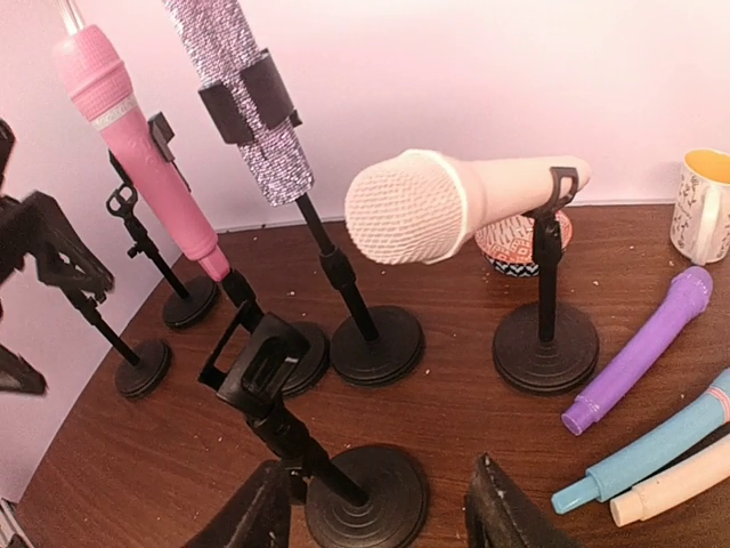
Robot, how far forward along the gripper's axis is the yellow-lined mug at pixel <700, 222> from your fingertips? Round it.
About 0.24 m along the axis.

Robot, how far forward along the gripper's axis is the microphone at pixel <416, 204> from your fingertips? Round it.
About 0.08 m along the axis.

Based on the wrist camera, what up or down move of the end effector aligns it with the microphone at pixel <416, 204>? Round it.
Moving 0.05 m up aligns it.

pointing at the yellow-lined mug at pixel <700, 222>: required horizontal and vertical move
Round it.
Shift 0.35 m to the right and 0.01 m up.

Which way to the microphone at pixel <416, 204> from the tool tip, left or right?
Right, that's it.

